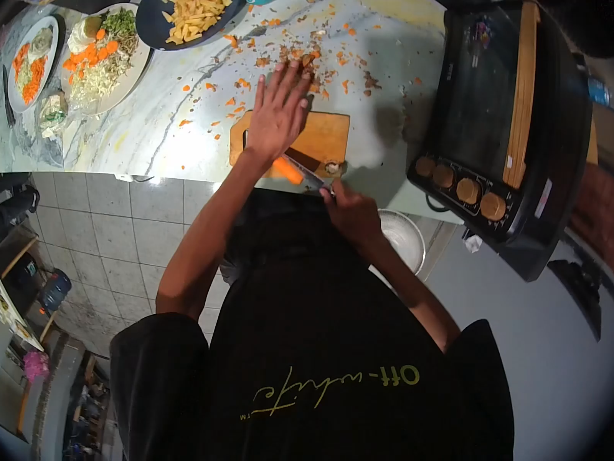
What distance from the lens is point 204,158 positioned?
0.424 metres

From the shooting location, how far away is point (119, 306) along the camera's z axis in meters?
1.691

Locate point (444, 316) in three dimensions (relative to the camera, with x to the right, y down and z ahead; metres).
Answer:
(0.239, 0.148, 0.339)

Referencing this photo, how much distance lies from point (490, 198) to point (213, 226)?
0.403 m

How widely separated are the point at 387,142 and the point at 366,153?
5.8cm

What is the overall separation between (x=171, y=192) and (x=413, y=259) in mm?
1543

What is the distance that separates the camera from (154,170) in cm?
41.0

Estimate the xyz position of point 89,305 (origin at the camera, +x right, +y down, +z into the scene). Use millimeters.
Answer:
(-2312, 818, 1610)

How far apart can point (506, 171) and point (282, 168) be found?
0.396 m

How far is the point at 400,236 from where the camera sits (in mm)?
1375

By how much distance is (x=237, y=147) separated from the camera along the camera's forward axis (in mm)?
414

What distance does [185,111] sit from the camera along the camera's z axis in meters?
0.366

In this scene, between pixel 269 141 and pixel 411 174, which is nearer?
pixel 269 141

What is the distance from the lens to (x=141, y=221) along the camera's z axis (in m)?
1.347

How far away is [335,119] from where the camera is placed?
0.431 metres

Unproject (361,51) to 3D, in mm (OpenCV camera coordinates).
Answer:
(115, -362, 369)

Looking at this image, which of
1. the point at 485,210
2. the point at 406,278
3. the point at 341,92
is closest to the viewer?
the point at 485,210

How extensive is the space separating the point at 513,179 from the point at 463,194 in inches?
4.00

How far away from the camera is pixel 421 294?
0.362 m

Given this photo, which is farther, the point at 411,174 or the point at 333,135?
the point at 411,174

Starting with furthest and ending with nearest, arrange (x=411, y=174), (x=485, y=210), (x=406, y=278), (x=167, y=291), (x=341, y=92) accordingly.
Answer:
(x=411, y=174), (x=341, y=92), (x=406, y=278), (x=485, y=210), (x=167, y=291)

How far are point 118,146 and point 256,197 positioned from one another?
0.370 m

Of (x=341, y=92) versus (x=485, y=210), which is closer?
(x=485, y=210)
